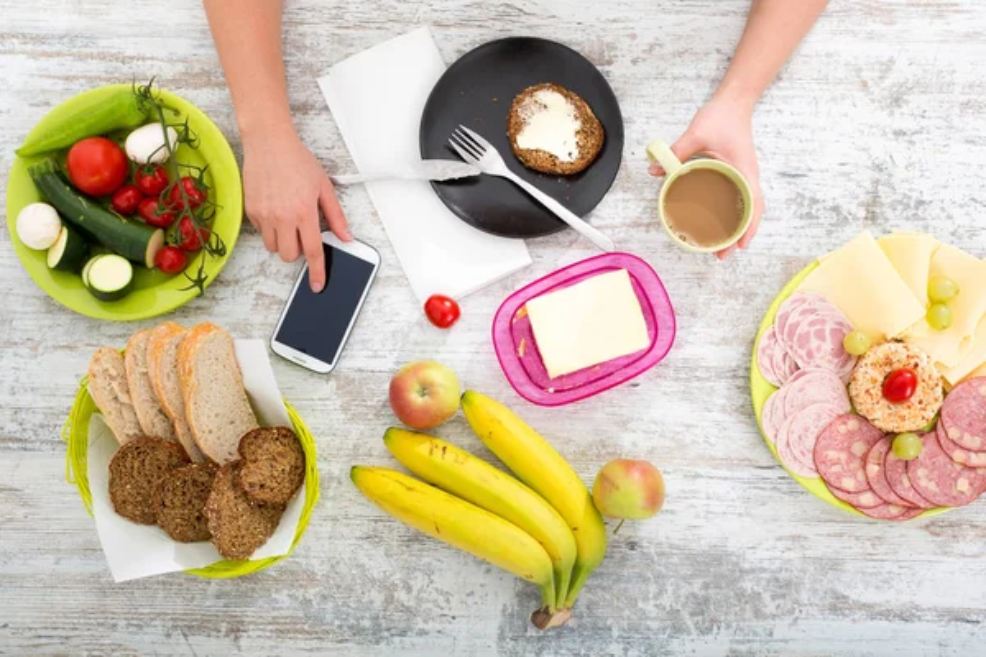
depth of the green plate at (766, 390)
Options: 80.4 cm | 161.5 cm | 114.0 cm | 228.9 cm
-> 114.0 cm
depth of the green basket at (211, 570)
Options: 108.4 cm | 54.8 cm | 27.7 cm
-> 108.4 cm
depth of the bunch of bananas at (498, 503)
Options: 61.7 cm | 111.2 cm
-> 111.2 cm
depth of point (837, 477)
Options: 112.1 cm | 212.0 cm
-> 112.1 cm
